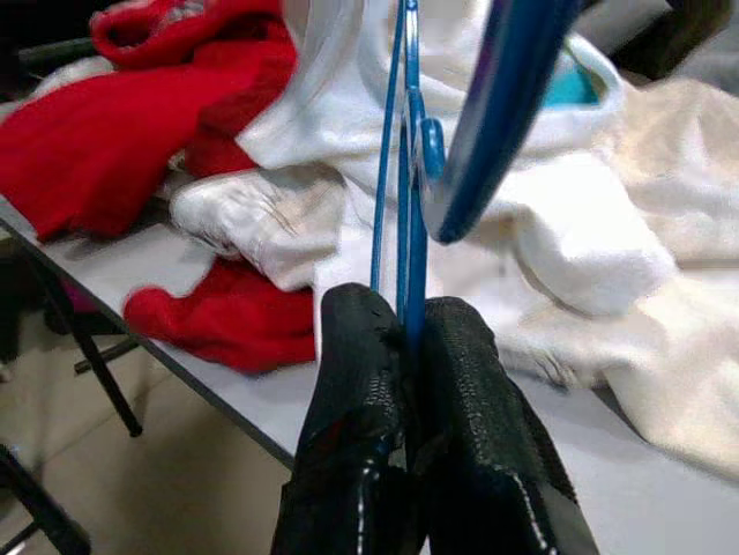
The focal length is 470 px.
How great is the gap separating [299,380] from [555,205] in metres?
0.16

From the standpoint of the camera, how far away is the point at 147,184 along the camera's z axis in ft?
1.23

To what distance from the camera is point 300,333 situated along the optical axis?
24.8 centimetres

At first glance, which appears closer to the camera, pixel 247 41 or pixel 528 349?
pixel 528 349

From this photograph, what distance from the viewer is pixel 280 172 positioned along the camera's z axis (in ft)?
0.97

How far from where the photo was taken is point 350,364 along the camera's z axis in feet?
0.23

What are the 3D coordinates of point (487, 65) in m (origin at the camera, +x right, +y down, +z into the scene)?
(0.011, -0.020, 0.046)

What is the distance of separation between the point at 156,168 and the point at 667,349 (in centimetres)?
37.2

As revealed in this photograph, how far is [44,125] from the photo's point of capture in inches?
15.69

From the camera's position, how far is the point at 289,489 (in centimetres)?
6.2

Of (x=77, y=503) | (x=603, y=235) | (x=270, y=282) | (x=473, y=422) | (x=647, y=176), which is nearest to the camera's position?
(x=473, y=422)

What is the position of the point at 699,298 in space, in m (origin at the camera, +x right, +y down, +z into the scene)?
(0.176, 0.013, 0.251)

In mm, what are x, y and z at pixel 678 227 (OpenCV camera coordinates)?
(193, -30, 295)

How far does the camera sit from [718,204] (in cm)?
30.9

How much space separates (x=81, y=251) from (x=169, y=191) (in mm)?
79

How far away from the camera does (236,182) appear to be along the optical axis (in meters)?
0.28

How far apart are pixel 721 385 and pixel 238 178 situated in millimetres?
280

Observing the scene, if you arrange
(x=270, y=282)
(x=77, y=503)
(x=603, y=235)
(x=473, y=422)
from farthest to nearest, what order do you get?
1. (x=77, y=503)
2. (x=270, y=282)
3. (x=603, y=235)
4. (x=473, y=422)

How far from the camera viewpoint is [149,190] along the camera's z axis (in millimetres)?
380

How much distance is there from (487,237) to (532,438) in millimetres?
195

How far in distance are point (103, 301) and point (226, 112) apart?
15.9 centimetres

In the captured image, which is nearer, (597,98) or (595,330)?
(595,330)

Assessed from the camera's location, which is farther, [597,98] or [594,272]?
[597,98]
